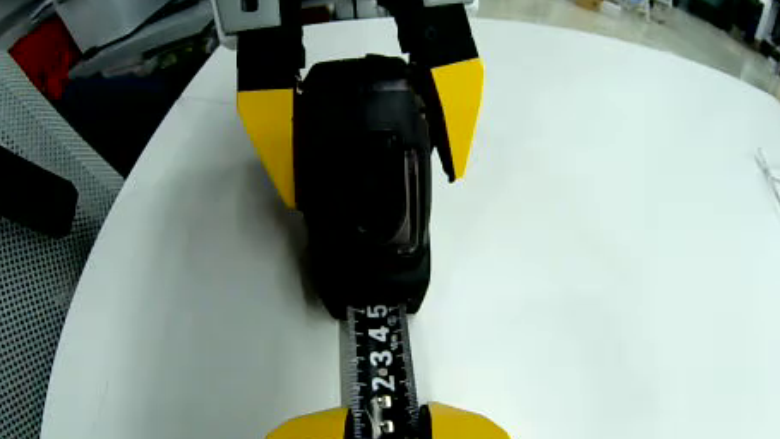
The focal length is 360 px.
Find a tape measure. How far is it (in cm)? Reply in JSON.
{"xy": [381, 398], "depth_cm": 11.6}
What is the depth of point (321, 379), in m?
0.129
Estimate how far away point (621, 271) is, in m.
0.152
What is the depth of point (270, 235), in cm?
17.7
